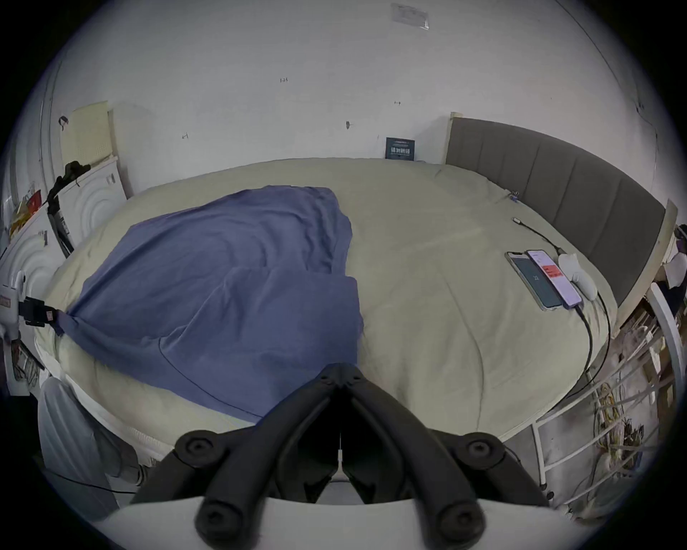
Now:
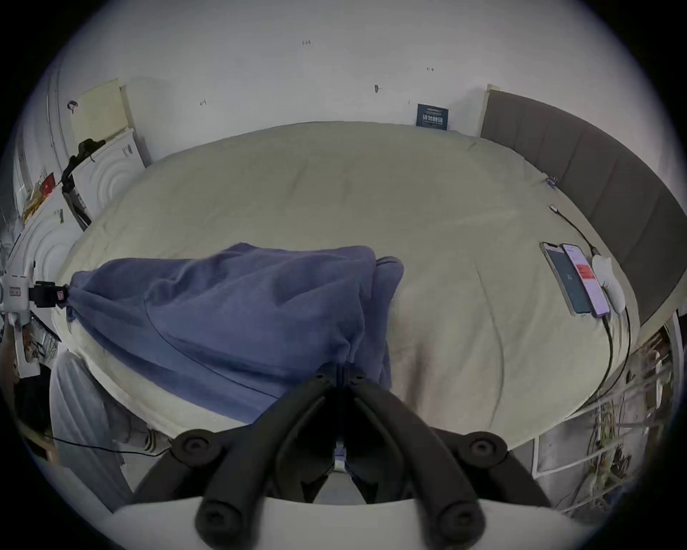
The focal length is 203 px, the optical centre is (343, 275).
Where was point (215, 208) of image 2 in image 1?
[203, 241]
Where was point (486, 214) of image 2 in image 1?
[452, 234]
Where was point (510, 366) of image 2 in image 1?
[488, 360]
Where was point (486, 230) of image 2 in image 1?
[452, 248]
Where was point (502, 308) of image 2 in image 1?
[473, 312]
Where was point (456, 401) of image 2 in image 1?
[443, 395]
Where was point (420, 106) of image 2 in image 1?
[388, 140]
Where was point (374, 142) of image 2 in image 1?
[347, 177]
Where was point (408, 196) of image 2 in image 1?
[380, 225]
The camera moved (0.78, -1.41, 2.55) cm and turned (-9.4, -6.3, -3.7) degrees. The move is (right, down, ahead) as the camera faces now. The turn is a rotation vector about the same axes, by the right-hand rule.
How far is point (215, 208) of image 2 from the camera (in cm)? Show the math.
Same point in image 1: (203, 241)
Lens distortion: too large to triangulate
Estimated depth ≈ 30.2 cm
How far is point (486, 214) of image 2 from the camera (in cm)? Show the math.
Same point in image 1: (452, 234)
Lens distortion: too large to triangulate
Estimated depth ≈ 27.5 cm
